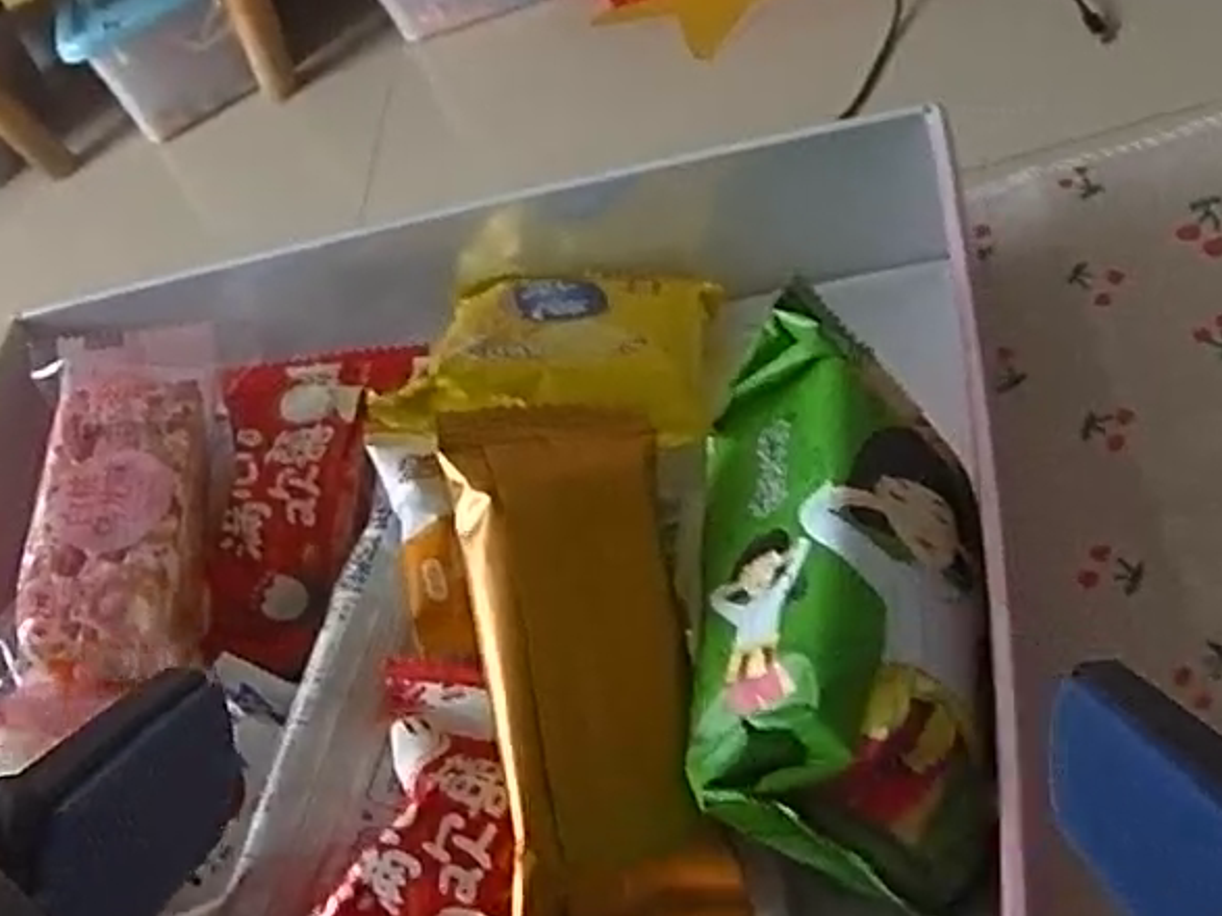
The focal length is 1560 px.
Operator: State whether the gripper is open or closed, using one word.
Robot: Open
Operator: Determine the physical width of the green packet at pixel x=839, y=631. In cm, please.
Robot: 4.7
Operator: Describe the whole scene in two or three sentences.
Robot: An open, light-colored box holds an assortment of wrapped snacks, including red, yellow, gold, green and pink packages. The box is next to a pale surface printed with red cherries, with a shiny tiled floor and a plastic bin with a blue lid behind it. Two dark blue gripper jaws reach in from the left and right near the bottom of the view.
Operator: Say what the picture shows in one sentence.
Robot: The picture shows a gripper's two jaws over an open box filled with colorful individually wrapped snacks.
